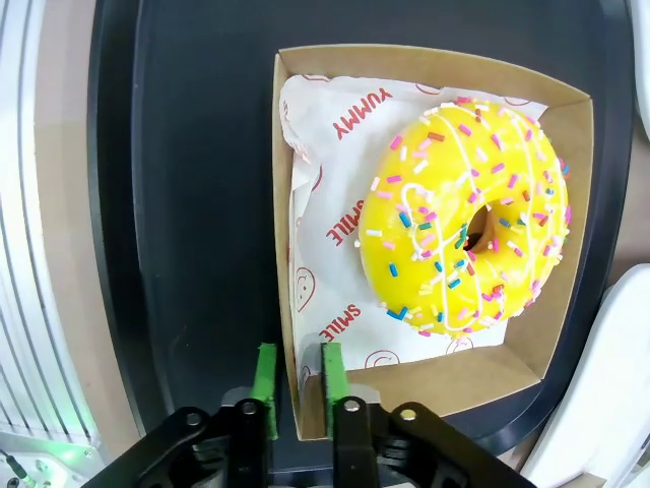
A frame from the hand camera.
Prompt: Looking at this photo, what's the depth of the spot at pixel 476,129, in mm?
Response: 108 mm

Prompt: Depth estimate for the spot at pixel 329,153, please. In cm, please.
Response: 12.7 cm

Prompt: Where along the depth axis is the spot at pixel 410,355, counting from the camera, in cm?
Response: 16.1 cm

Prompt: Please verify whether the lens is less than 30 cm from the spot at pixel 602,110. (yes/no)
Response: yes

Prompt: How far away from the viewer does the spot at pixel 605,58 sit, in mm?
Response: 114 mm

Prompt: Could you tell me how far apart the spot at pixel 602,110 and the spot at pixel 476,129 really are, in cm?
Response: 8.2 cm

